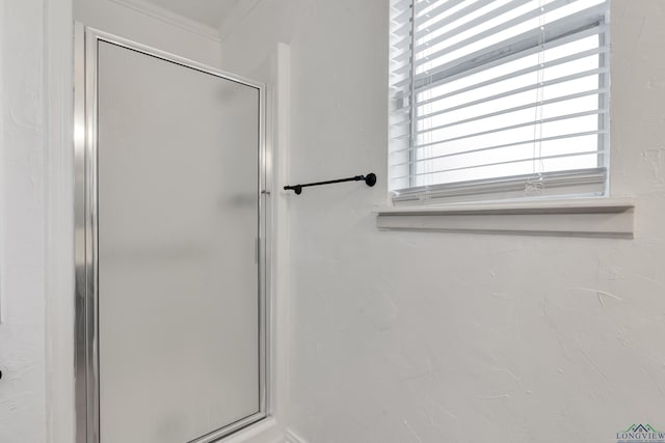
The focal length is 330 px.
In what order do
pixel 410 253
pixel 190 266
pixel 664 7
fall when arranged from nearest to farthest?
pixel 664 7 → pixel 410 253 → pixel 190 266

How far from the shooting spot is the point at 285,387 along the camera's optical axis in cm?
137

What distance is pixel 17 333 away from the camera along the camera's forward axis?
94 cm

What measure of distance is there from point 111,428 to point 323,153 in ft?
3.76

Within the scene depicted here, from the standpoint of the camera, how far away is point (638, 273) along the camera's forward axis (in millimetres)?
554

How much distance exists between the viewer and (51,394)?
3.18ft

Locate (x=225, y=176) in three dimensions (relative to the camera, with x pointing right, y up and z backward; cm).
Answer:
(-41, 17, -127)

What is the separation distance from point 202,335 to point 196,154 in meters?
0.67

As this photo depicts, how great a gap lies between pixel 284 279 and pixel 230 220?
1.07 feet

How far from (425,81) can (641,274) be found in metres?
0.65

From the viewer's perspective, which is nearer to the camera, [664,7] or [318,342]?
[664,7]

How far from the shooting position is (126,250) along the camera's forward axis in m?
1.06

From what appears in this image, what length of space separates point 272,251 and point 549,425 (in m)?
1.03

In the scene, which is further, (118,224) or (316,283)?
(316,283)

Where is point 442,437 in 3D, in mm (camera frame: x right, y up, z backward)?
(281, -554, -844)

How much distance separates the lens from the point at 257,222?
1369 mm

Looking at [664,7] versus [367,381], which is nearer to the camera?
[664,7]

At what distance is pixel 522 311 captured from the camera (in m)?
0.69

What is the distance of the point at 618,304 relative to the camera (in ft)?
1.89

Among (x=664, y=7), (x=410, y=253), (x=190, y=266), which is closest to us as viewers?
(x=664, y=7)

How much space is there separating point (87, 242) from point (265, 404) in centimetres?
93

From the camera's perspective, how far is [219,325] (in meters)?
1.28

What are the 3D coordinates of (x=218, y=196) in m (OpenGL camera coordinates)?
(-0.43, 0.09, -1.25)
